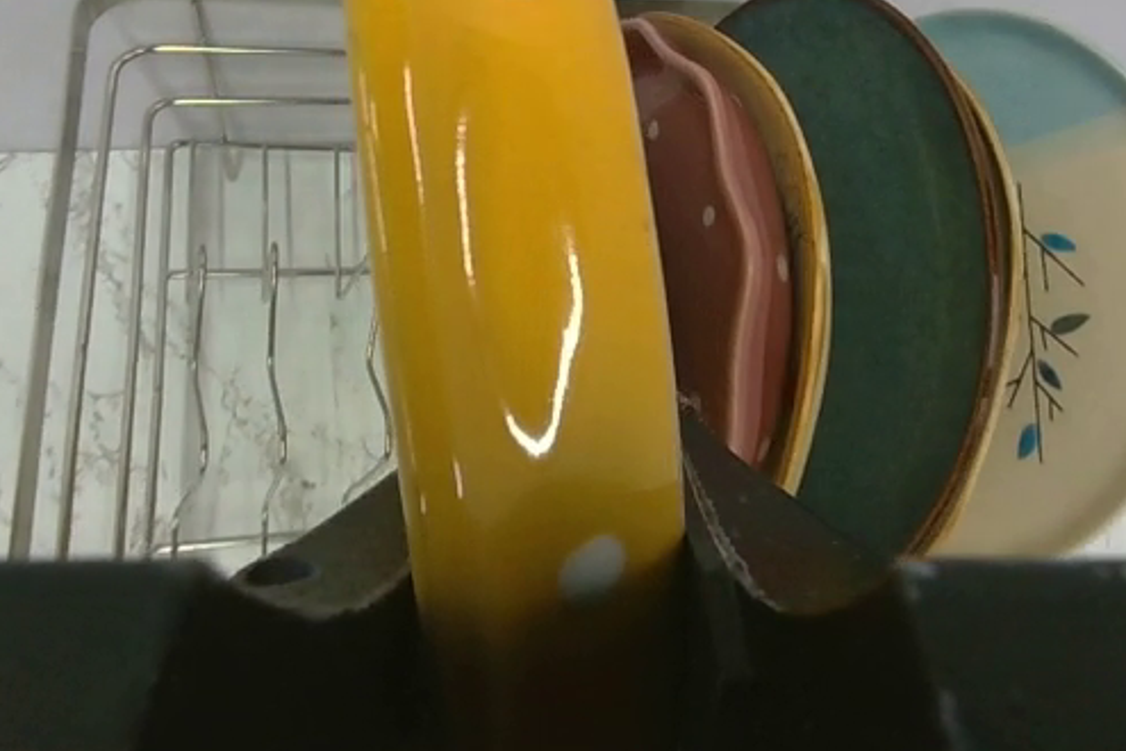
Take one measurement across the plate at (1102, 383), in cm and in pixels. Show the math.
True span ≈ 16.1 cm
Edges: (1060, 30), (1082, 542)
Span in the image = √((1082 − 1060)² + (542 − 30)²) = 512 px
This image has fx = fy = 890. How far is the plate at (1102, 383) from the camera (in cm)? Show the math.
Distance = focal length × true span / span in the image = 890 × 16.1 / 512 = 28.0 cm
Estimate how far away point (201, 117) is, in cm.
38.5
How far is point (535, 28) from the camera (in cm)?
8.1
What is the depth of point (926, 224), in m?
0.244
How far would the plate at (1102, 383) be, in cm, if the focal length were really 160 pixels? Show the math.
Distance = focal length × true span / span in the image = 160 × 16.1 / 512 = 5.0 cm
